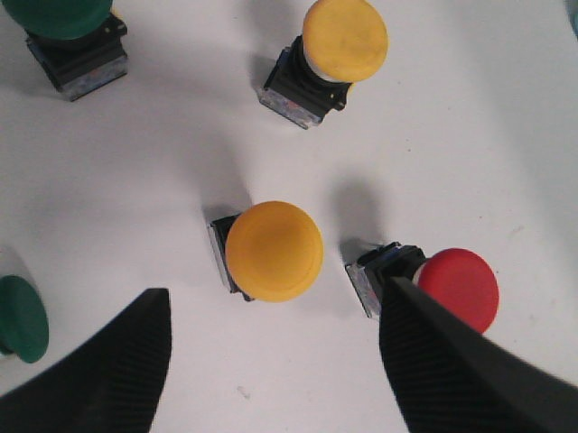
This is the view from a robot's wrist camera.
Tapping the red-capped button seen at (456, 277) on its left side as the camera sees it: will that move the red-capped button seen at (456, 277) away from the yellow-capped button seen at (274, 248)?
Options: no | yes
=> yes
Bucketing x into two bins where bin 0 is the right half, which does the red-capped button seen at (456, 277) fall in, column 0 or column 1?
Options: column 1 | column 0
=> column 0
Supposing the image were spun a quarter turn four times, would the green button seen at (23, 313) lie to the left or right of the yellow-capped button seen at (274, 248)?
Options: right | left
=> left
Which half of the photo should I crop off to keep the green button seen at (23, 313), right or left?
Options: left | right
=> right
